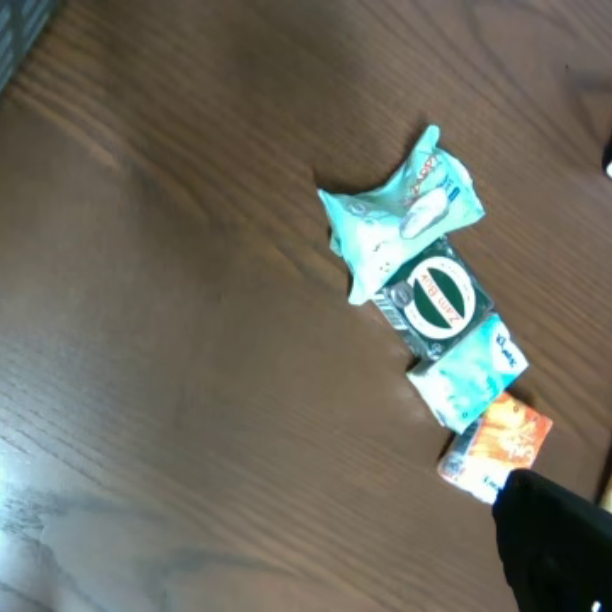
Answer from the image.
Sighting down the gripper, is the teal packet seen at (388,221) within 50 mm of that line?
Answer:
Nope
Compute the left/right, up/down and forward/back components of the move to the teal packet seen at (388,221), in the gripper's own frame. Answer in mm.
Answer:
105 mm right, 35 mm down and 273 mm forward
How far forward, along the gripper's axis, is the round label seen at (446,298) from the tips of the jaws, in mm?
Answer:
About 271 mm
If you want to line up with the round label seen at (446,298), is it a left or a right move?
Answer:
Right
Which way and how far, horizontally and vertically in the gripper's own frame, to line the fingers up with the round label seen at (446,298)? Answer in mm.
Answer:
151 mm right and 88 mm down
